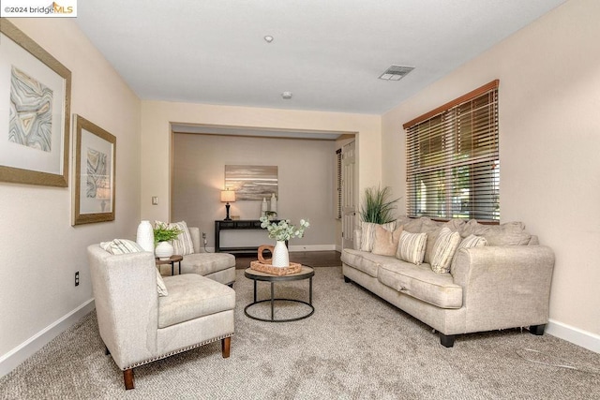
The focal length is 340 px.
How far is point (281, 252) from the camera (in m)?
3.271
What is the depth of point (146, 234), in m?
2.963
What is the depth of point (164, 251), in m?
3.246
